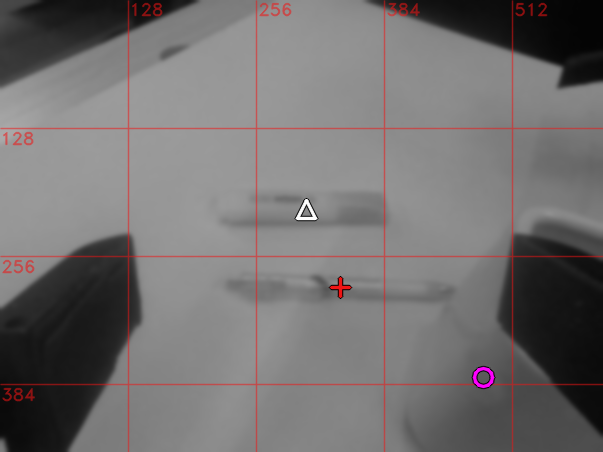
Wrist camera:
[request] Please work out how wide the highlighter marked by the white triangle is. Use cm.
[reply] roughly 2.3 cm
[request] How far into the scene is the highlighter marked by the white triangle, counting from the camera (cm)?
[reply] roughly 28.0 cm
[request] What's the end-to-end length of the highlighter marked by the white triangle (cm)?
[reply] roughly 11.8 cm
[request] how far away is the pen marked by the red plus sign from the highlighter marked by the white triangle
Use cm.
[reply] roughly 6.0 cm
